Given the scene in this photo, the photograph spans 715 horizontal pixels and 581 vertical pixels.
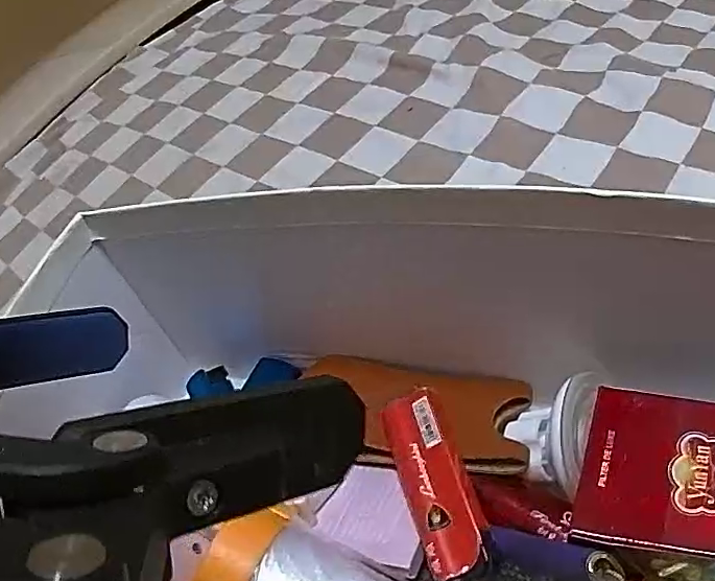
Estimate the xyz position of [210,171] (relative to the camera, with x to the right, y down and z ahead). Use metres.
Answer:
(-0.107, -0.086, 0.449)

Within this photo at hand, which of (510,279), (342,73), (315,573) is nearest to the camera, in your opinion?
(315,573)

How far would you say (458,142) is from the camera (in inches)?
15.41

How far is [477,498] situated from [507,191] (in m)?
0.099

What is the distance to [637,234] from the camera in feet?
0.574

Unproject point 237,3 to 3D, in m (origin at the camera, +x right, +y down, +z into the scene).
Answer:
(-0.145, -0.316, 0.657)

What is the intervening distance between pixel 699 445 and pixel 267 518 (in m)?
0.135

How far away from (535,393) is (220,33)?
52.0 cm

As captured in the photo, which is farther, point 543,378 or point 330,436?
point 543,378

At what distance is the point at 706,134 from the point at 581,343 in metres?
0.204

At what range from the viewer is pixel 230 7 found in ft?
2.142

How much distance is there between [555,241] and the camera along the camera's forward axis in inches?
7.48

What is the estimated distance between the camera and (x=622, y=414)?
18.7 centimetres

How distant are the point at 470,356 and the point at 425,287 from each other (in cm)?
3.8

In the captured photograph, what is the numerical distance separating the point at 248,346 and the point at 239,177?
17.3 centimetres

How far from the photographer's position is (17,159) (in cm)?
55.7

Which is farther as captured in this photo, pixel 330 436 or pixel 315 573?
pixel 315 573

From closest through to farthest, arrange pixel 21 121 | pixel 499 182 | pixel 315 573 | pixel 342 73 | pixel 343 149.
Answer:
1. pixel 315 573
2. pixel 499 182
3. pixel 343 149
4. pixel 342 73
5. pixel 21 121

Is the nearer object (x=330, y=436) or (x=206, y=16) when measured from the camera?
(x=330, y=436)

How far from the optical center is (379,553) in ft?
0.665

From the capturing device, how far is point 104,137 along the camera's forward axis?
21.05 inches

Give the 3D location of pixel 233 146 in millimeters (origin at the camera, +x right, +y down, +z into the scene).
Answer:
(-93, -106, 461)

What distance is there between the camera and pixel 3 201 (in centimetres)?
51.9
